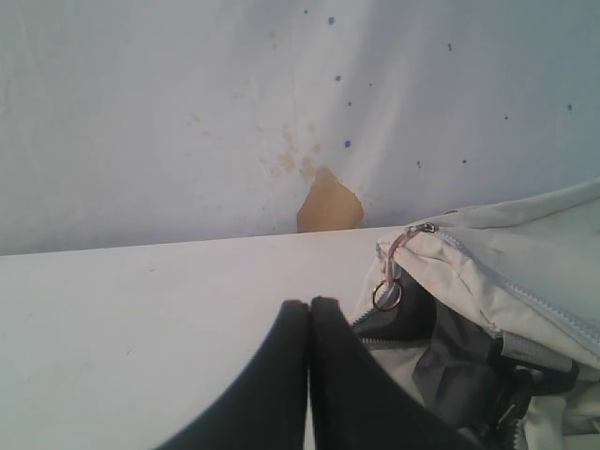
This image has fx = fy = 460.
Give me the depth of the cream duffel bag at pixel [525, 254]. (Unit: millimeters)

357 mm

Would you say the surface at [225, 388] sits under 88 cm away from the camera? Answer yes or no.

yes

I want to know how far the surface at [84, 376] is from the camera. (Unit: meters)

0.465 m

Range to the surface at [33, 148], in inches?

29.4 in

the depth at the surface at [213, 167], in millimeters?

752 mm

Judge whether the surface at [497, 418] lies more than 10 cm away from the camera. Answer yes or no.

yes

